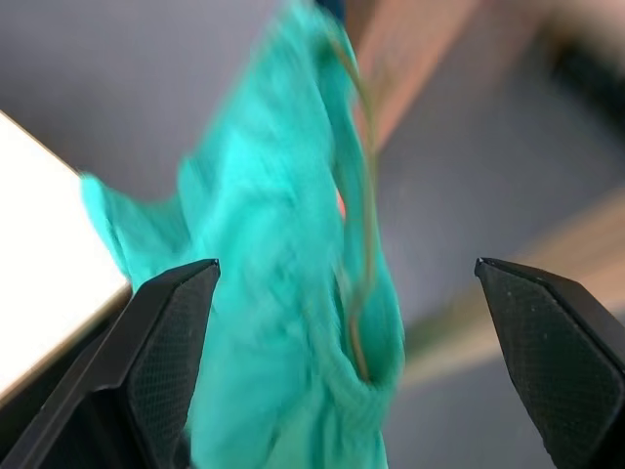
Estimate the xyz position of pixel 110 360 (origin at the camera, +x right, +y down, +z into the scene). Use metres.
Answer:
(-0.032, 0.021, 0.063)

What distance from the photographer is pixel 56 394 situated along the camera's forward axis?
2.32 inches

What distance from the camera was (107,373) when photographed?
0.06 m

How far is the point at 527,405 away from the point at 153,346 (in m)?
0.08

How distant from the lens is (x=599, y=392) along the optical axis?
2.54 inches

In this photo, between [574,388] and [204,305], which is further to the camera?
[204,305]

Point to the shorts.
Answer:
[283, 245]

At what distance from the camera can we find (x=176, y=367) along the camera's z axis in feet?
0.25

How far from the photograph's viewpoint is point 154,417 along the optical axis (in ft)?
0.22

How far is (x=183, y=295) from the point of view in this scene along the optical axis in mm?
82

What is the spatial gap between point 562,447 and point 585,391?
0.041 ft

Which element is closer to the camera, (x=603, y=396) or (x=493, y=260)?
(x=603, y=396)

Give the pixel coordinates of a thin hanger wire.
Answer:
[367,194]

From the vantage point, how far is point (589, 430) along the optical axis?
0.217 ft

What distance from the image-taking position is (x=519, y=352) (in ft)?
0.29

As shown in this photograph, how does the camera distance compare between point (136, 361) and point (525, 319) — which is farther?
point (525, 319)

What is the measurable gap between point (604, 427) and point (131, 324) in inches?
3.33

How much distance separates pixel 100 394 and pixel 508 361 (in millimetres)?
87

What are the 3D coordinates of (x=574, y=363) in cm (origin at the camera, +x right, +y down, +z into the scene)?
(4.9, 2.4, 7.0)
